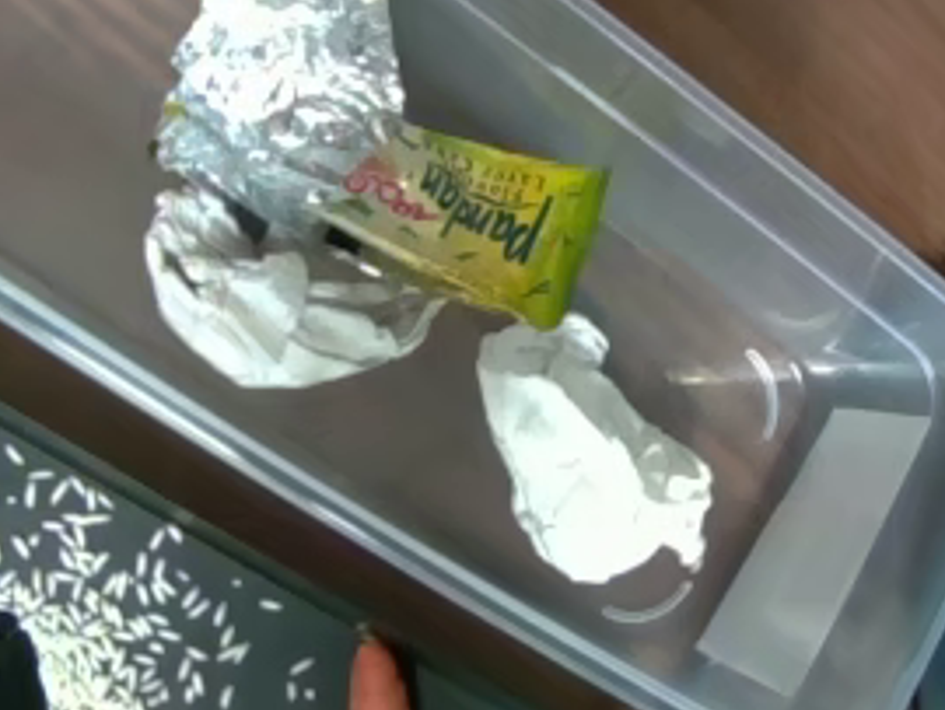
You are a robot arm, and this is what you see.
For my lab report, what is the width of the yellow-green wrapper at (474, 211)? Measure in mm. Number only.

69

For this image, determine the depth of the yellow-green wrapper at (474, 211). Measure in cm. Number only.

32.2

